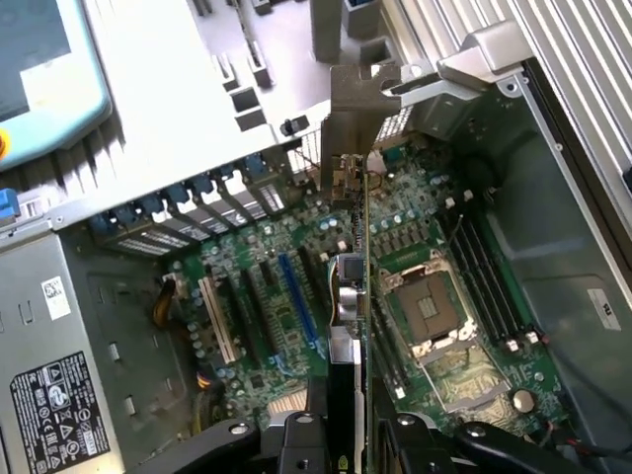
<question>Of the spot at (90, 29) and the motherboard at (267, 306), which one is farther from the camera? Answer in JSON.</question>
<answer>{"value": "spot at (90, 29)"}</answer>
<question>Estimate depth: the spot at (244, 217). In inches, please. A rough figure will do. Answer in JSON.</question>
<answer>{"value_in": 15}</answer>
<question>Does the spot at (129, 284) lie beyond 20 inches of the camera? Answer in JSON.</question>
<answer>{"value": false}</answer>
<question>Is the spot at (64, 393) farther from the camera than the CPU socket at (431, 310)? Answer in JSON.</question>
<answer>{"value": false}</answer>
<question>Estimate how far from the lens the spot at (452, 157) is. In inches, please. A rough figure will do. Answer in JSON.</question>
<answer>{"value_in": 16}</answer>
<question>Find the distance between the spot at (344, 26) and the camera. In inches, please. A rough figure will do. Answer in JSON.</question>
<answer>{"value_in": 17}</answer>
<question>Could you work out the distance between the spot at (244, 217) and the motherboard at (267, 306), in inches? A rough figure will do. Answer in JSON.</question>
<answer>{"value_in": 4}</answer>
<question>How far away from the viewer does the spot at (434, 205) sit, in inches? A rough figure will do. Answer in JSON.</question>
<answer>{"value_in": 16}</answer>
